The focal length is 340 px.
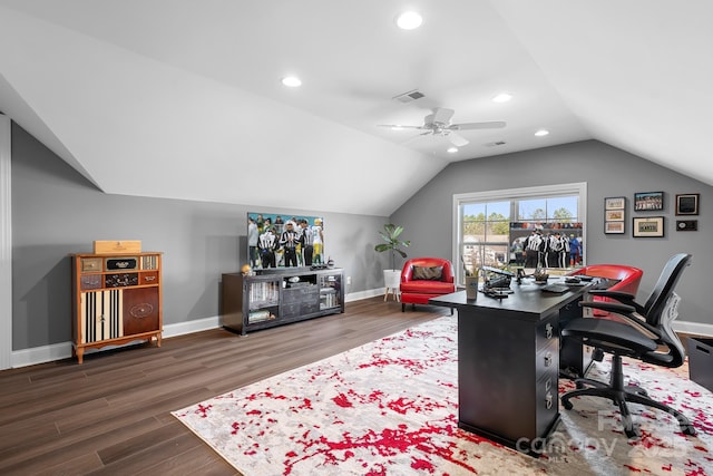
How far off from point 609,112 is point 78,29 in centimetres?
460

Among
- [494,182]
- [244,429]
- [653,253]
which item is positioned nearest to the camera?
[244,429]

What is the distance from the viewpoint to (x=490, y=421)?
6.63 ft

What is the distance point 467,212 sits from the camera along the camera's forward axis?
6676 mm

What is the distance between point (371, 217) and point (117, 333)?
487 cm

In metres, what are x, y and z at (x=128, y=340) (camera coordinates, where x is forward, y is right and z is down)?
(3.59, -2.43, 1.09)

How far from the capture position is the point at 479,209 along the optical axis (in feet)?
21.4

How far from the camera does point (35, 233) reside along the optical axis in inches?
132

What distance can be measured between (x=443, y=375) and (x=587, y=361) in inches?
59.7

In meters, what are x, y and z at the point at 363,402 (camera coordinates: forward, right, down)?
(2.52, 0.05, 1.23)

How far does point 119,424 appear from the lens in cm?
225

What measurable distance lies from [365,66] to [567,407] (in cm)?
312

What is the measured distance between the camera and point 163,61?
9.37 ft

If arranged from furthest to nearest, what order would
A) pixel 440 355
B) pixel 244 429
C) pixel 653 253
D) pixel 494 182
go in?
pixel 494 182 → pixel 653 253 → pixel 440 355 → pixel 244 429

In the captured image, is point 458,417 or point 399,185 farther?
point 399,185

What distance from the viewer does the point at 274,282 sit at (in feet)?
15.5

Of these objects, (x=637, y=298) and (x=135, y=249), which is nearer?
(x=135, y=249)

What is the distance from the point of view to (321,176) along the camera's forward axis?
17.4 ft

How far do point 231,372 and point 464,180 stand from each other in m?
5.32

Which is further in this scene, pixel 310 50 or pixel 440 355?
pixel 440 355

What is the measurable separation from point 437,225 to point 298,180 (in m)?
3.17

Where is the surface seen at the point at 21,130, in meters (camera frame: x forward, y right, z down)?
(3.28, -3.25, -1.04)

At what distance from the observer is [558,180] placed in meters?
5.53
